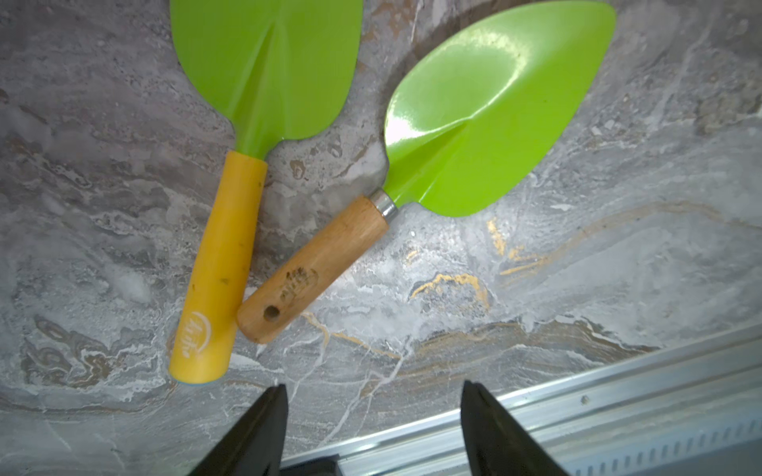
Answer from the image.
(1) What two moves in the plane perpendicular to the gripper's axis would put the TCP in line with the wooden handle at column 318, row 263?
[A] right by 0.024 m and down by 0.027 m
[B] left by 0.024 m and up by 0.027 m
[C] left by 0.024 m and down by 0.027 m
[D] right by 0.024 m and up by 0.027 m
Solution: B
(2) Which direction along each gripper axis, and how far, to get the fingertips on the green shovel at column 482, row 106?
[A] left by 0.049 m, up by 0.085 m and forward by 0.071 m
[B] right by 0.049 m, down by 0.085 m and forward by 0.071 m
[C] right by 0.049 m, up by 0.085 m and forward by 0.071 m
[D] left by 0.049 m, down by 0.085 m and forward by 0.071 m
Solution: C
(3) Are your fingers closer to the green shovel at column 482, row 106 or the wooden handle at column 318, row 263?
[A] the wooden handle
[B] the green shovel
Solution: A
